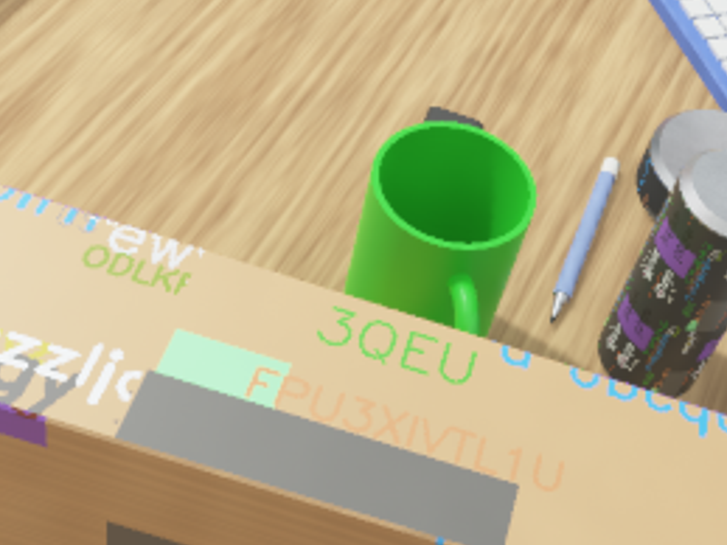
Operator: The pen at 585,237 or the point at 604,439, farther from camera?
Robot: pen at 585,237
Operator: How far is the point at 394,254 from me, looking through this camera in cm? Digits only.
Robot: 53.2
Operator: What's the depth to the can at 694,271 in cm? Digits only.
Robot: 53.9
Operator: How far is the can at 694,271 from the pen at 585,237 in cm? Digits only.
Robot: 13.1
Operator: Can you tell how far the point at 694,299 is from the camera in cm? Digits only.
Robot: 55.0
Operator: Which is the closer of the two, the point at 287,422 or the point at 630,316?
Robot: point at 287,422
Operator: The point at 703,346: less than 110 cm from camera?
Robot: Yes
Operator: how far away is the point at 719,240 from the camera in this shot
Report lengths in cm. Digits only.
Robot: 51.9
